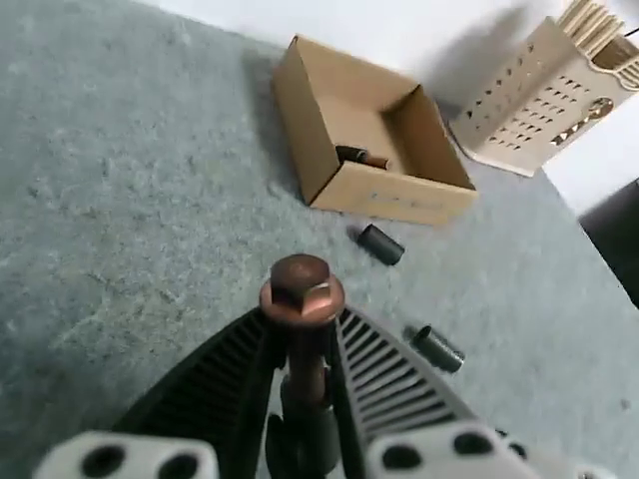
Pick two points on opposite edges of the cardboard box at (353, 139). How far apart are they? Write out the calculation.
Actual size ≈ 21.1 cm
Edge pixels: (281, 112), (472, 184)
Apparent size = √((472 − 281)² + (184 − 112)²) = 204 px
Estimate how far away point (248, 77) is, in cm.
45.8
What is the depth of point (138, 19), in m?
0.42
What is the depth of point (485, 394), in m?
0.37
